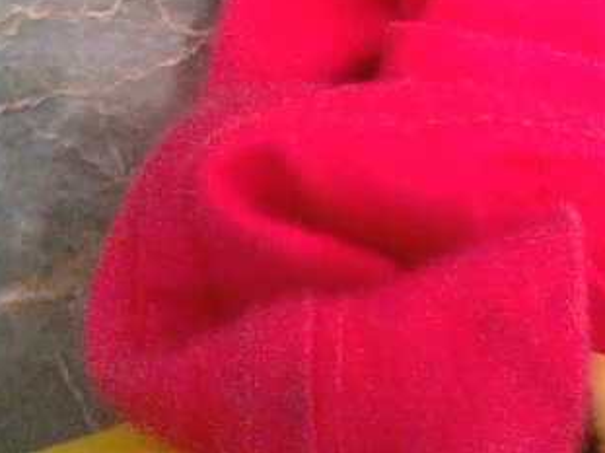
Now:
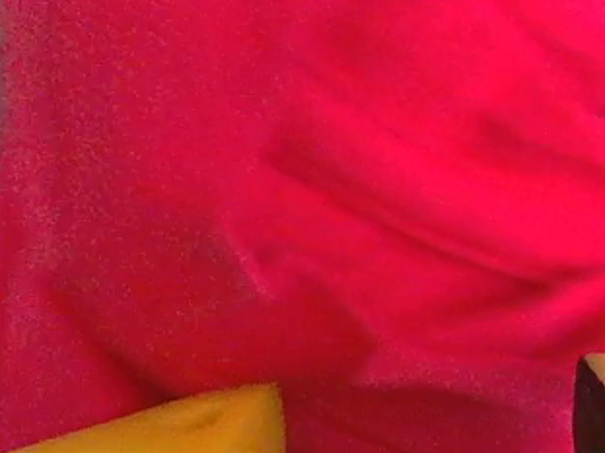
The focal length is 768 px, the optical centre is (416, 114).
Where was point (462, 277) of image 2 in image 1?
out of view
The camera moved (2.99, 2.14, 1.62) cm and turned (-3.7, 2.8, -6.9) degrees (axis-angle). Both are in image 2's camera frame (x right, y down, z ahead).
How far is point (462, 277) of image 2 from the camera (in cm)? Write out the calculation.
In image 1: out of view, so can't triangulate
Depth ≈ 10.8 cm
